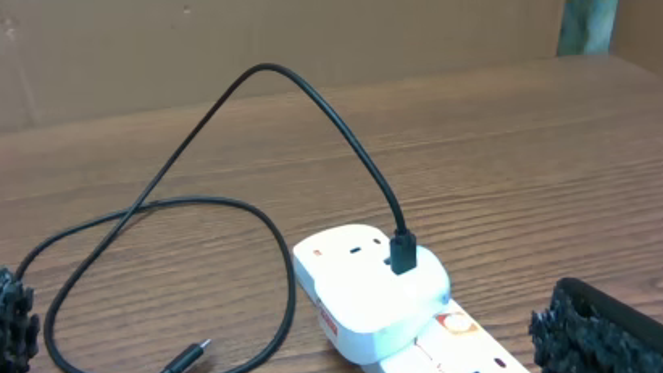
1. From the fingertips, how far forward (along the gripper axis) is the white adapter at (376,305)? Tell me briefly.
About 0.127 m.
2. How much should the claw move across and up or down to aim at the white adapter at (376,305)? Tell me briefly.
0.040 m right and 0.127 m down, then it's aligned.
